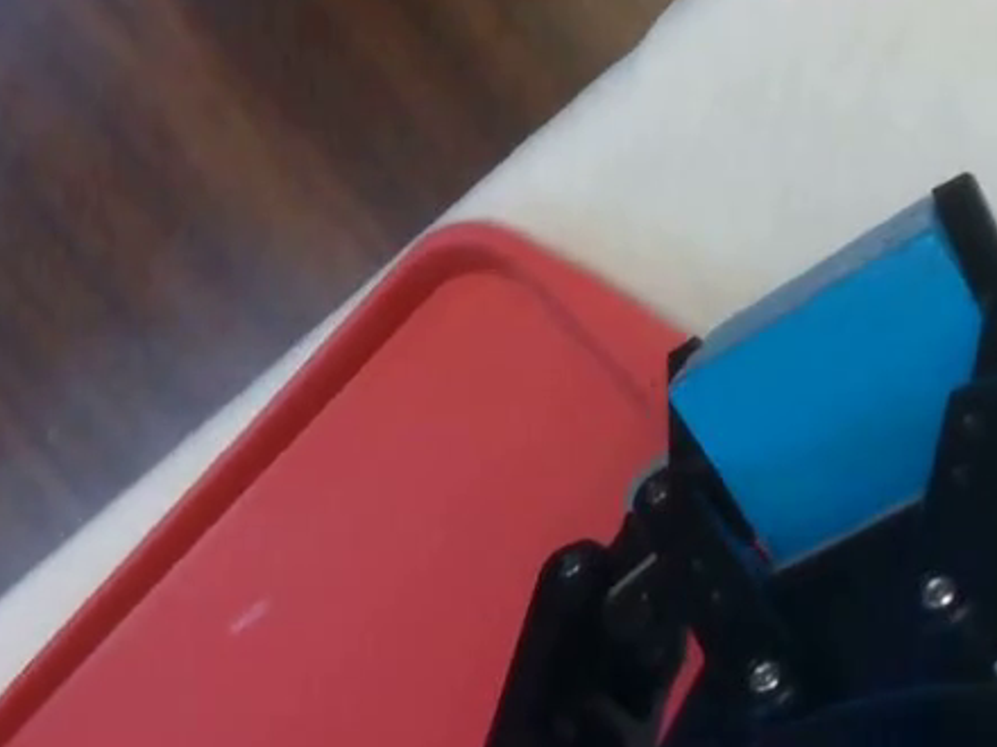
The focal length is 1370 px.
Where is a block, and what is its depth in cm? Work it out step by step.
Position in the image: (832, 399)
Endpoints: (719, 475), (982, 310)
Apparent size = √((982 − 719)² + (475 − 310)²) = 310 px
Real size ≈ 4.4 cm
Distance = focal length × real size ÷ apparent size = 1370 × 4.4 ÷ 310 = 19.4 cm
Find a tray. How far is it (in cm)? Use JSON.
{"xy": [313, 727], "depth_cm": 44.1}
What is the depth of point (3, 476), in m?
0.482
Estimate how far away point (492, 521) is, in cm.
40.6
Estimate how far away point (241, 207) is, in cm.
43.8
